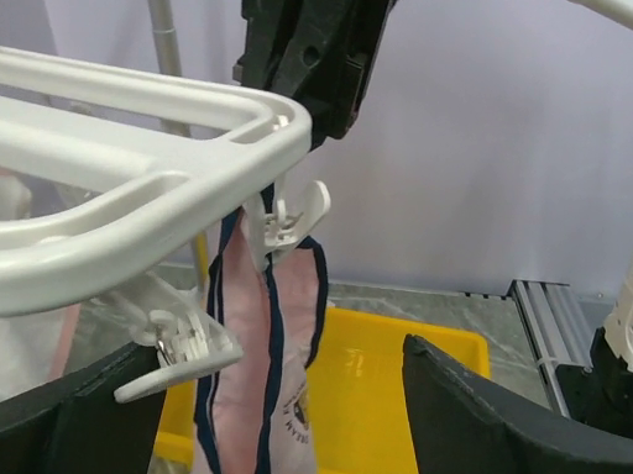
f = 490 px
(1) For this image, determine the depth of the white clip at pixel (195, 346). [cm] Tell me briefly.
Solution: About 13.0 cm.
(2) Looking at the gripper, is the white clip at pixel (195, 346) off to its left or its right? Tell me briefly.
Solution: That's left.
